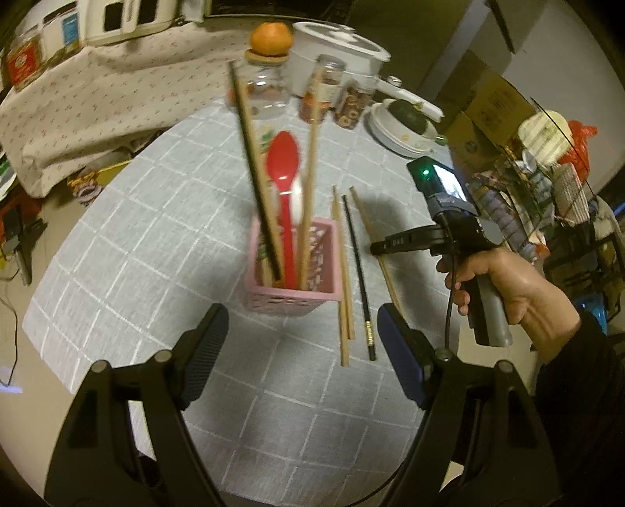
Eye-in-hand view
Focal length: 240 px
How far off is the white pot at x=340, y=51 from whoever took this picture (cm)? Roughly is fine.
Approx. 36 cm
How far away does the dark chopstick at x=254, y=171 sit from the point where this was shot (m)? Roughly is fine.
Approx. 0.17 m
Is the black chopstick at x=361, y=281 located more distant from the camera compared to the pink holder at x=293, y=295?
Yes
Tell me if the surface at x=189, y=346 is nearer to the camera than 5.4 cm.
No
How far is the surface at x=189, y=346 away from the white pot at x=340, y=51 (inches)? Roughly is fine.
Approx. 21 in
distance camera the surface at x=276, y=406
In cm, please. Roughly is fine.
Approx. 22 cm
